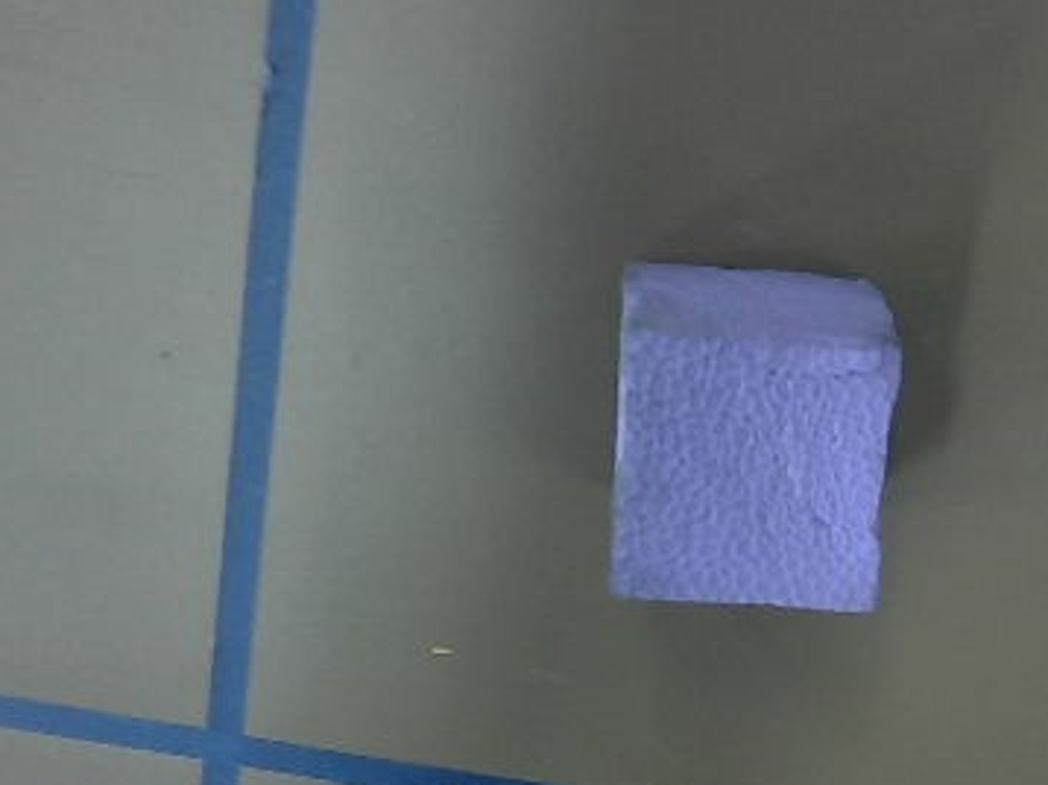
<question>How wide does the purple block seen at (756, 396) measure? Tell me briefly.</question>
<answer>Maybe 53 mm.</answer>
<question>What's the range from the camera to the purple block seen at (756, 396)? Tell me briefly.</question>
<answer>Roughly 269 mm from the viewpoint.</answer>
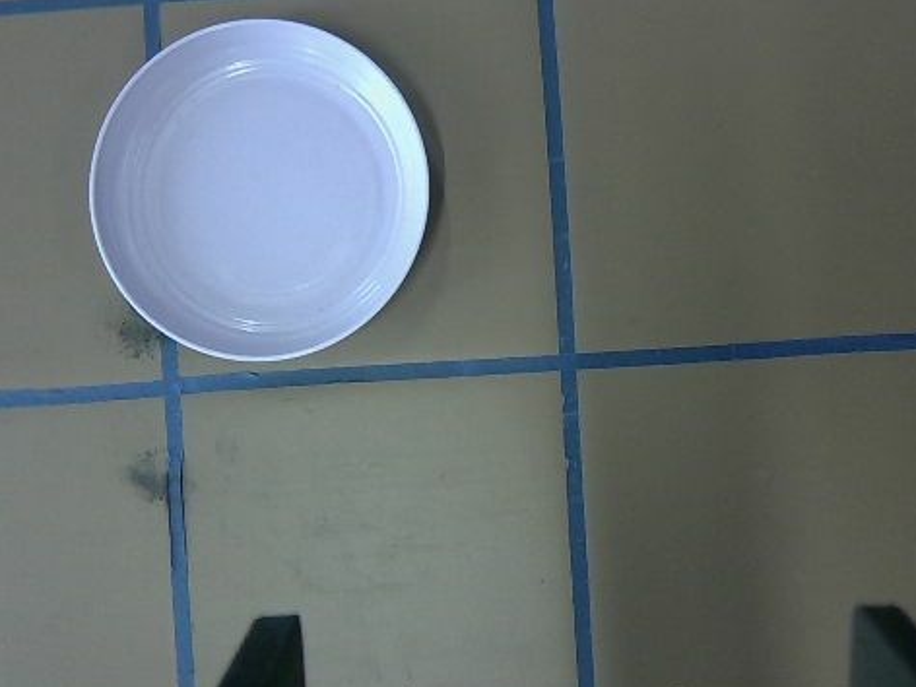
<question>How wide does the plate seen at (259, 181) measure? Tell me briefly.</question>
<answer>Maybe 198 mm.</answer>
<question>What's the range from the camera to the plate seen at (259, 181)? Tell me briefly.</question>
<answer>Roughly 542 mm from the viewpoint.</answer>
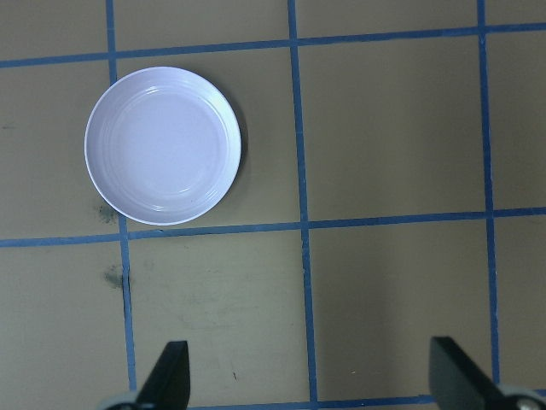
<question>What's the range from the camera to the plate seen at (164, 136)? Tell me briefly.</question>
<answer>Roughly 519 mm from the viewpoint.</answer>
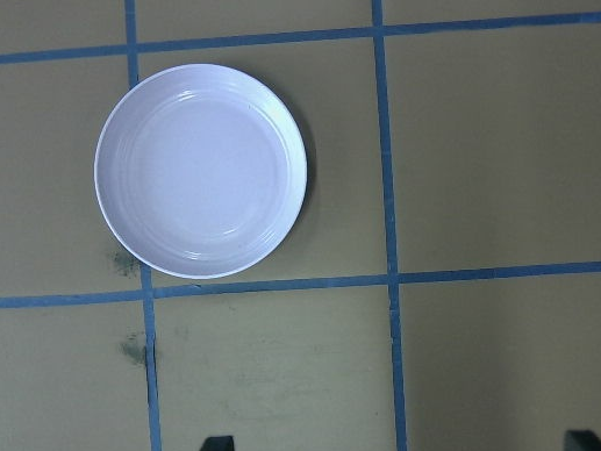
<question>What's the range from the camera to the plate seen at (201, 157)? Tell me briefly.</question>
<answer>Roughly 521 mm from the viewpoint.</answer>
